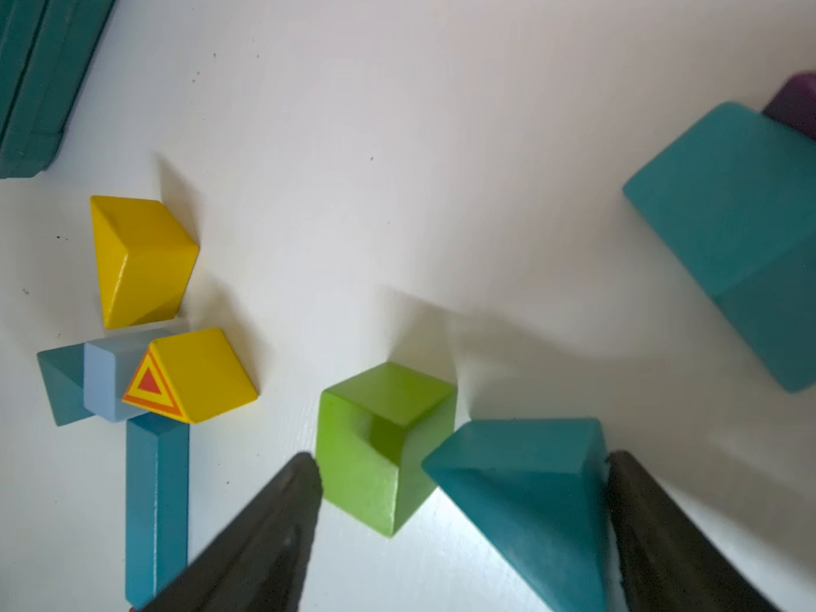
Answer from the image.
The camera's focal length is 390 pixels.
Determine the axial distance between the fingertips and the green cube at pixel (380,445). (Unit: cm) -> 0.8
distance from fingertips to the teal wedge at pixel (523,493), in cm? -> 1.7
Estimate how far the green cube at pixel (380,445) sits to the left or right of the gripper tips. (Unit: cm) -> left by 2.0
